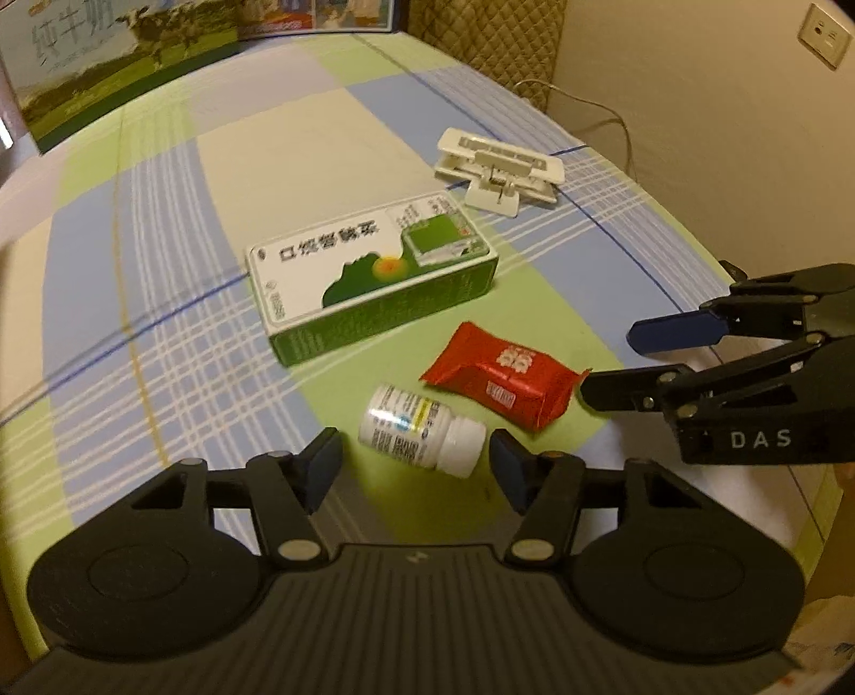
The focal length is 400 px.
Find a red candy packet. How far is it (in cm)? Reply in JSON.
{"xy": [512, 379], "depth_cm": 15.1}
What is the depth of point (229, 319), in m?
0.184
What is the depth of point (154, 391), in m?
0.161
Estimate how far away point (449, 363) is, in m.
0.167
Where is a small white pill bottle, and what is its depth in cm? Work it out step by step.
Location: (411, 428)
Edge pixels: (365, 411), (480, 453)
Size in pixels = √((480 - 365)² + (453 - 411)²) = 122 px
Actual size ≈ 4.5 cm
Depth = focal length · actual size / size in pixels = 400 · 4.5 / 122 = 14.8 cm
